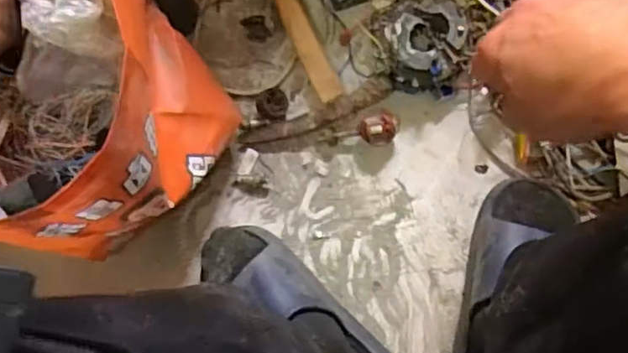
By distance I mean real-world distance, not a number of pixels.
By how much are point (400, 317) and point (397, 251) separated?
0.073 m

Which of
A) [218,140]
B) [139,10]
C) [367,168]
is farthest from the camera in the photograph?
[367,168]

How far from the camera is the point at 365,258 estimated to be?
702 millimetres

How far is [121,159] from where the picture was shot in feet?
1.662

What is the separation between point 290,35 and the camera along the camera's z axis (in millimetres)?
711

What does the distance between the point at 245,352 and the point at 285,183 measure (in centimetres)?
25.0

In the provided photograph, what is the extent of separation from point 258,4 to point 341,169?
201mm

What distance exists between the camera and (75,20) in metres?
0.550

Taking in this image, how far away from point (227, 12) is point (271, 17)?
1.85 inches

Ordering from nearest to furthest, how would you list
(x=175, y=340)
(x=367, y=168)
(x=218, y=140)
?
(x=175, y=340), (x=218, y=140), (x=367, y=168)

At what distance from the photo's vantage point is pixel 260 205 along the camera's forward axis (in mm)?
716

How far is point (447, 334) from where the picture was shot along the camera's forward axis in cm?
67.4

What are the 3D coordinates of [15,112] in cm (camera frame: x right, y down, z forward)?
(-31.3, -6.6, 69.6)

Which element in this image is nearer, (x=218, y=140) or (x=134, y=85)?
(x=134, y=85)

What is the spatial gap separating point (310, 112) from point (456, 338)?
0.296m

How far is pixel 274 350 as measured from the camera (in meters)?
0.521

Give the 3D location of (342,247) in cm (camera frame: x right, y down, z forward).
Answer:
(3.4, 8.1, 70.5)

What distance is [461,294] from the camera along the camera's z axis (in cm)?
67.2

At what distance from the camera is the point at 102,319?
0.428 meters

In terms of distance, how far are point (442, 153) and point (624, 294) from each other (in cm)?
30.8

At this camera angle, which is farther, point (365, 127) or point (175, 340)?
point (365, 127)

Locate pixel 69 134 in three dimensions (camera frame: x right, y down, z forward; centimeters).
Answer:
(-24.8, -4.1, 66.9)

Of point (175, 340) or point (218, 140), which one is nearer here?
point (175, 340)
